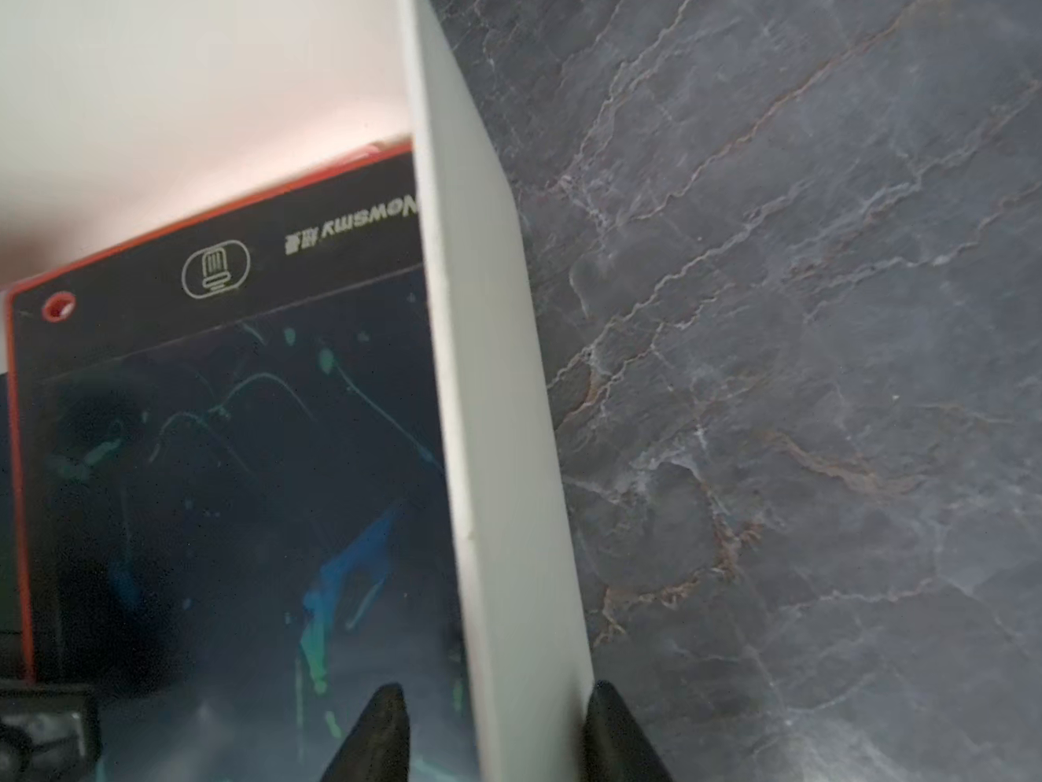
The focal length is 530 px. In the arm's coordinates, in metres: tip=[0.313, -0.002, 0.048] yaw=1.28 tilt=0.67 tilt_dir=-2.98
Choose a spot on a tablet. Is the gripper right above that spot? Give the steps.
Tablet: at (235, 533)
Spot straight below the gripper: (553, 665)
Gap right in the picture: about -0.084 m
Gap up in the picture: about 0.029 m
Picture right, in the arm's axes = (cos(yaw), sin(yaw)) = (cos(1.28), sin(1.28)) = (0.287, 0.958)
Picture up, in the arm's axes = (-sin(yaw), cos(yaw)) = (-0.958, 0.287)
Move = gap right * picture right + gap up * picture up = -0.084 * (0.287, 0.958) + 0.029 * (-0.958, 0.287) = (-0.052, -0.072) m
Goal = tip + move = (0.313, -0.002) + (-0.052, -0.072) = (0.261, -0.074) m
Distance to move = sqrt((-0.052)^2 + (-0.072)^2) = 0.089 m
Lined up (within 0.02 m)? 0.089 >= 0.02, so no
